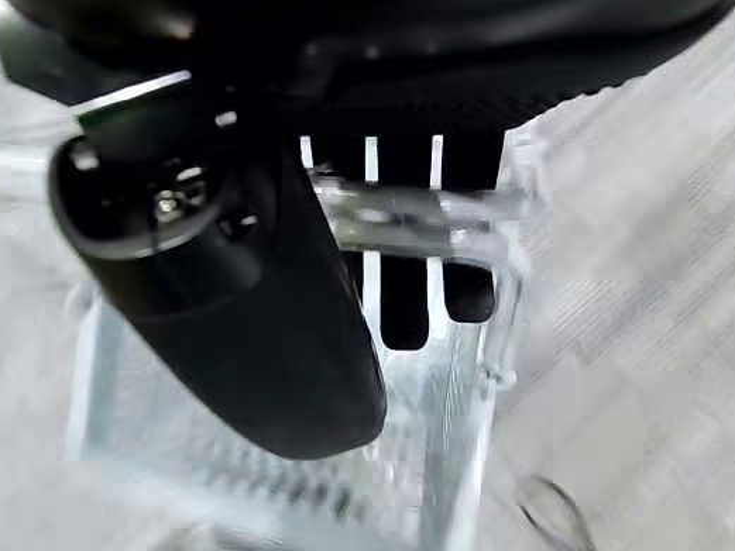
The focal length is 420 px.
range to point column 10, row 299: 57.0 cm.
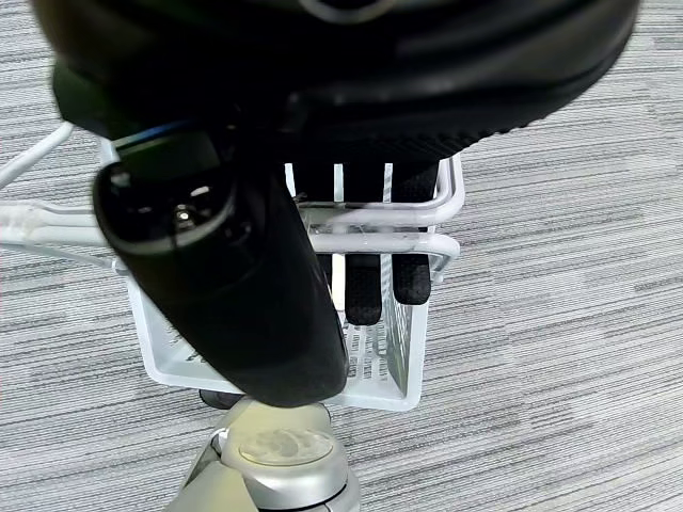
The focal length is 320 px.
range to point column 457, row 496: 52.5 cm.
